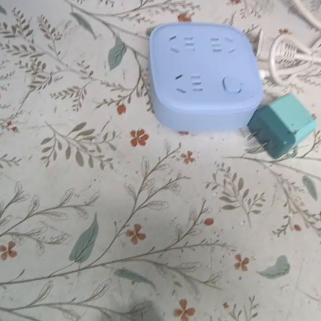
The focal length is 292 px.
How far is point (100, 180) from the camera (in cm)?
23.2
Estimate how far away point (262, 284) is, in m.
0.221
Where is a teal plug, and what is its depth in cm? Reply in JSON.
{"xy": [281, 125], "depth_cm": 24.9}
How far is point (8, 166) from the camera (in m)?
0.225
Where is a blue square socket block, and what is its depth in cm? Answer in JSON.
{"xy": [202, 76], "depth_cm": 25.1}
